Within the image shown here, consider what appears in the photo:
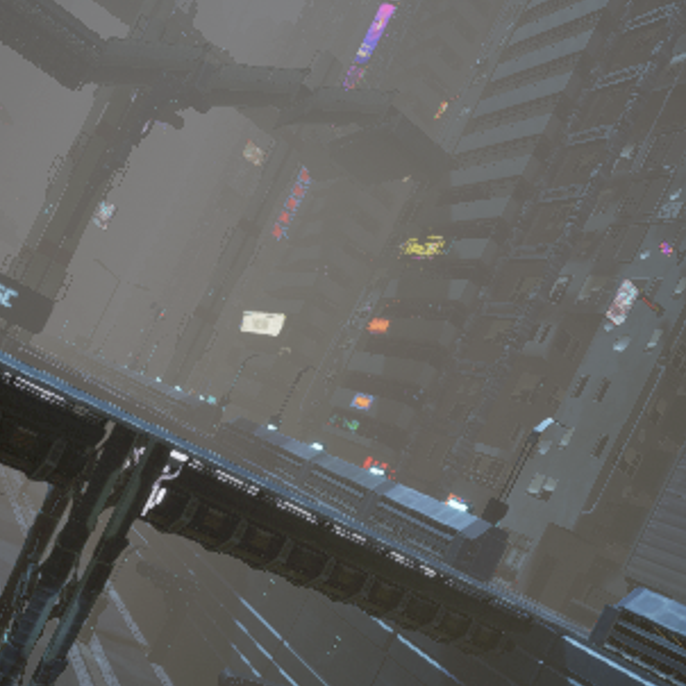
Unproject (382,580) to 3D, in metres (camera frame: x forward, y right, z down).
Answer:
(18.92, 1.05, 6.47)

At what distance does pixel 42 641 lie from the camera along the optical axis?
103 feet

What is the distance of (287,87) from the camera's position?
175ft

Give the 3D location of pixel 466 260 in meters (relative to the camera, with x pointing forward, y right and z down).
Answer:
(50.92, 7.98, -4.95)

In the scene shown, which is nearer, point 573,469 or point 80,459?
point 80,459

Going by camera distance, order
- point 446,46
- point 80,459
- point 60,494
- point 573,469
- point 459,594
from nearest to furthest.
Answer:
1. point 80,459
2. point 60,494
3. point 459,594
4. point 573,469
5. point 446,46

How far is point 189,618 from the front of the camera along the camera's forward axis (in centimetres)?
3598

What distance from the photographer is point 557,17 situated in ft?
188

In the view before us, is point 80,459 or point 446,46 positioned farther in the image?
point 446,46

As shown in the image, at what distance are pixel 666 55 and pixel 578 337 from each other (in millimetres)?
16956

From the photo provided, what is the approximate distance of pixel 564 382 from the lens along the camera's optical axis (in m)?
46.1

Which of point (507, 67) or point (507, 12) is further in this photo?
point (507, 12)

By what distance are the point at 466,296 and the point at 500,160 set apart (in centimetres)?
1089

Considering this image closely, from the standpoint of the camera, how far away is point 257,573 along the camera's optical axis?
33510 millimetres

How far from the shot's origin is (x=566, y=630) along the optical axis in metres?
20.1

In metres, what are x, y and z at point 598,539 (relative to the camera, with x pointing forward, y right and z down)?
(37.89, 13.21, 10.49)

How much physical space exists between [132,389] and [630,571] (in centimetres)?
4602

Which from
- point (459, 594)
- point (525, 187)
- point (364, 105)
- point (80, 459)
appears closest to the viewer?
point (80, 459)

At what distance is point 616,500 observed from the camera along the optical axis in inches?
1507

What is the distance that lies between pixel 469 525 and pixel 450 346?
79.6 feet

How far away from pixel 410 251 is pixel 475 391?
1368 centimetres

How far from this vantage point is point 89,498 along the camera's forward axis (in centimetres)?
1465

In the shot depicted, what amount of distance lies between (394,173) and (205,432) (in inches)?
1092
